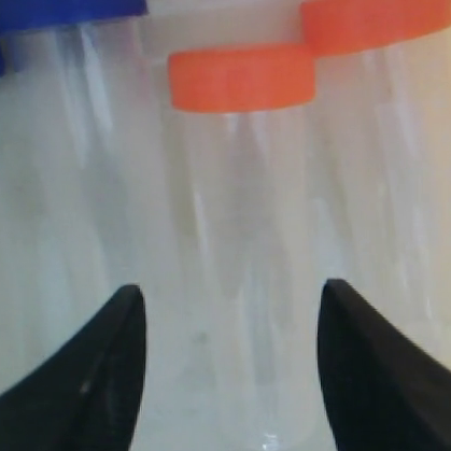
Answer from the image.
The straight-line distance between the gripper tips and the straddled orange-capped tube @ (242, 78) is 5.7 cm.
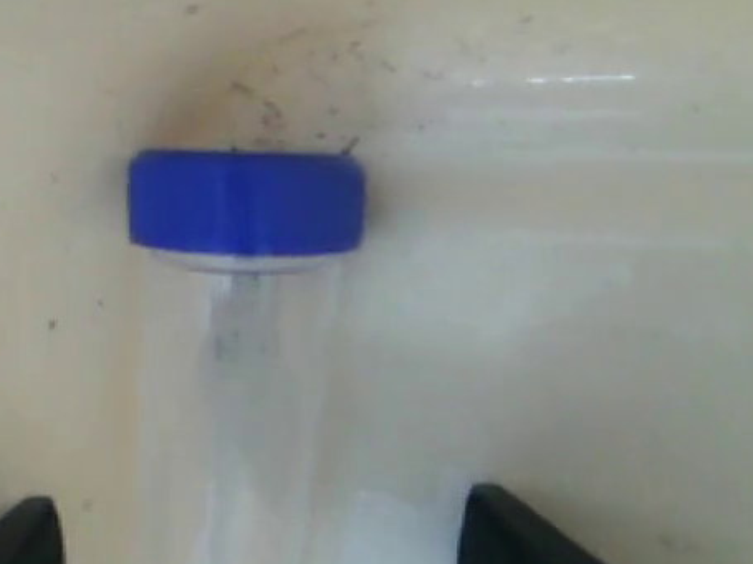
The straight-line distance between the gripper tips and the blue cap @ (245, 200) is 5.3 cm.
